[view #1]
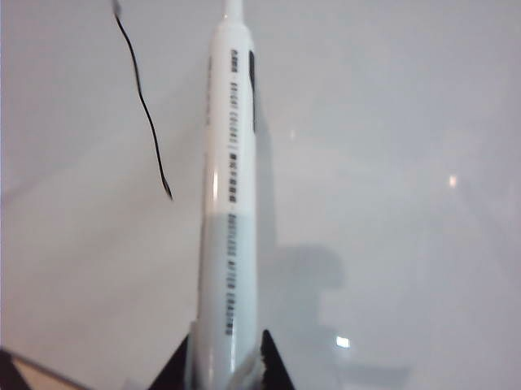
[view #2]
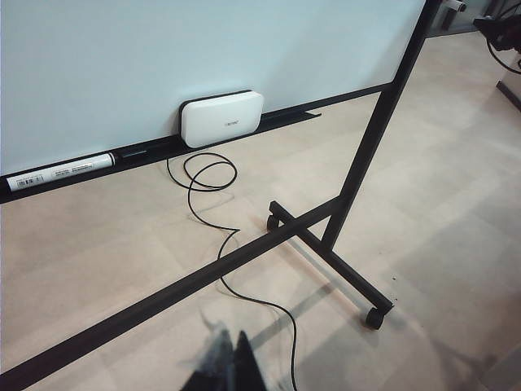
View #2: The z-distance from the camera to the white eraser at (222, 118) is 49.7 centimeters.
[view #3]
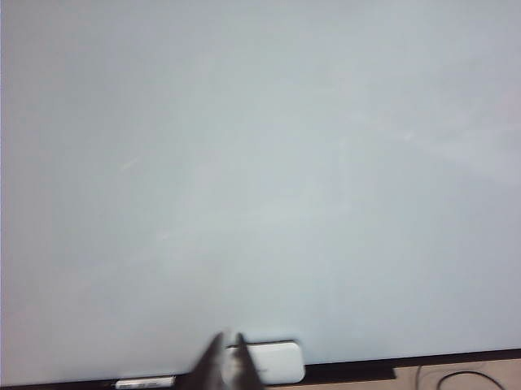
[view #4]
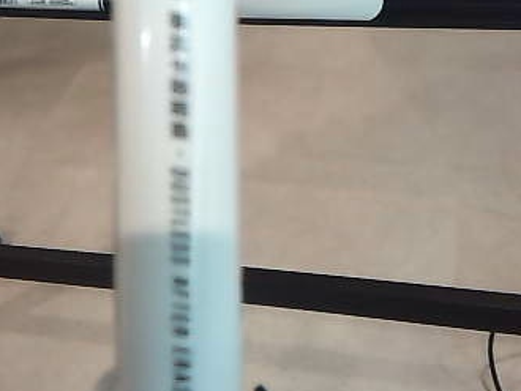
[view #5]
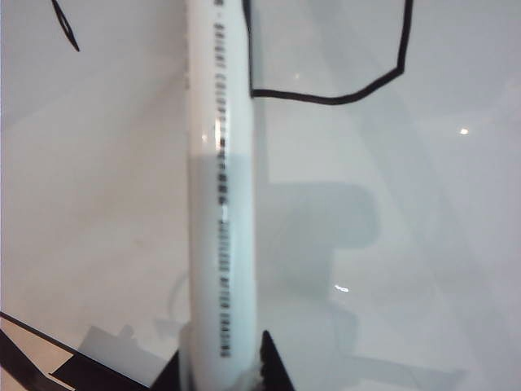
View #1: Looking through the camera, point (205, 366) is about 8.6 centimeters away.
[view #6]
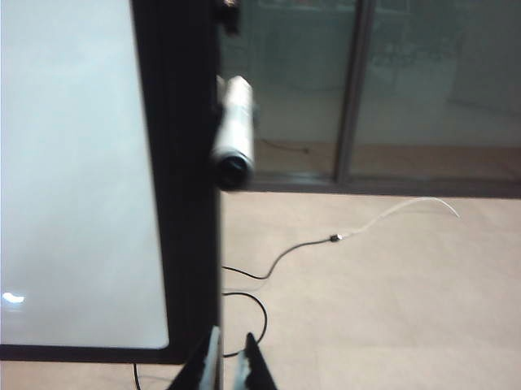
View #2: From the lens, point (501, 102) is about 285.8 centimeters away.
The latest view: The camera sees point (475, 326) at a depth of 121.8 centimeters.
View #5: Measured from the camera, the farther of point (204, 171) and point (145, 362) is point (145, 362).
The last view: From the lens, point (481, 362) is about 109.8 centimeters away.
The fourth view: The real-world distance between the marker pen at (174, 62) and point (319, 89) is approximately 152.9 centimeters.
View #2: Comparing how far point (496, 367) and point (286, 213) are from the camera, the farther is point (286, 213).
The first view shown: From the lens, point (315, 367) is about 34.1 centimeters away.
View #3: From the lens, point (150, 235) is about 57.8 centimeters away.
